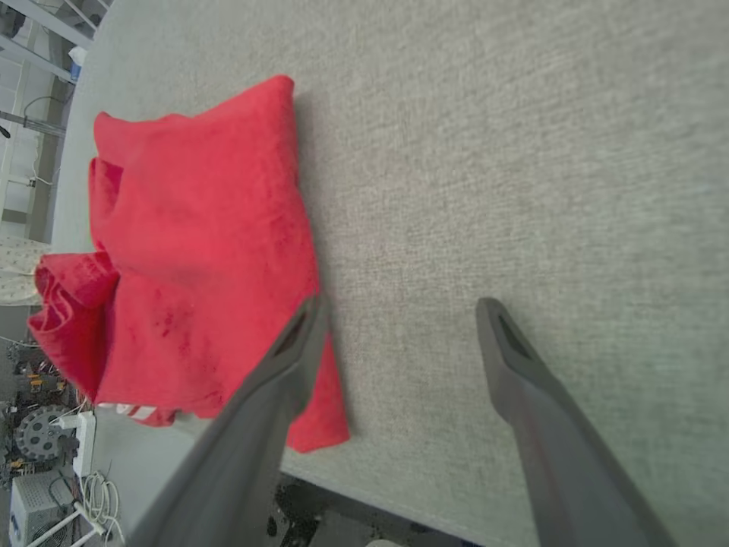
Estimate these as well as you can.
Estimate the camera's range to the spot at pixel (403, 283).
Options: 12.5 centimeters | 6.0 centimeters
12.5 centimeters
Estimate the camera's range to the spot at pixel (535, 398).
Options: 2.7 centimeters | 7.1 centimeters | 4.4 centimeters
7.1 centimeters
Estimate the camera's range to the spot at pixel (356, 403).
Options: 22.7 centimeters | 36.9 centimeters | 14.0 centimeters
14.0 centimeters
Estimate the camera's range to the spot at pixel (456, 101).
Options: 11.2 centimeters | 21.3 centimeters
11.2 centimeters
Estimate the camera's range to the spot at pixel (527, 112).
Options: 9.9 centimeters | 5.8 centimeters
9.9 centimeters
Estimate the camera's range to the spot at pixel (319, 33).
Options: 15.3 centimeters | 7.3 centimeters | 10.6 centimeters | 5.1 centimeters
15.3 centimeters
